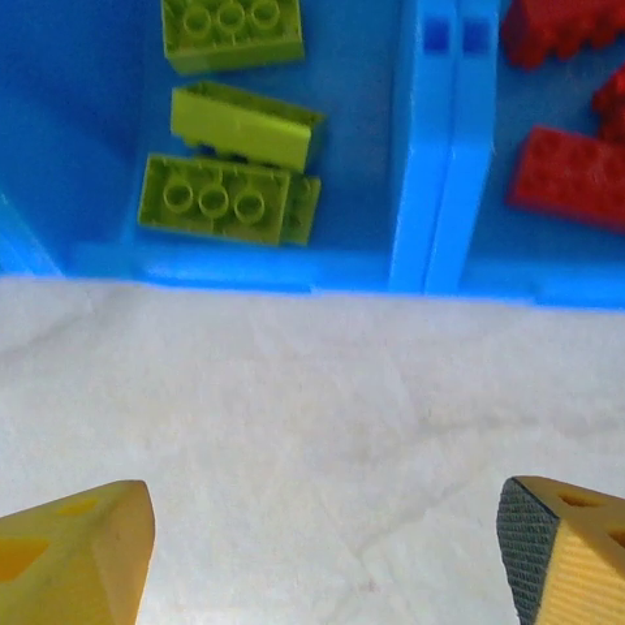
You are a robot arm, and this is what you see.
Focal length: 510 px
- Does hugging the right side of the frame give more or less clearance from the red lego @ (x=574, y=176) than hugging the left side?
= less
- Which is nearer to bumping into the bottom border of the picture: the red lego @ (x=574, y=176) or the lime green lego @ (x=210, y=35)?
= the red lego
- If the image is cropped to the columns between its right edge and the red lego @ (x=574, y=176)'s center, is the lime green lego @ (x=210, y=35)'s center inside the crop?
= no
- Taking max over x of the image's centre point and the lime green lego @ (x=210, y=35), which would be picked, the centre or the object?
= the centre
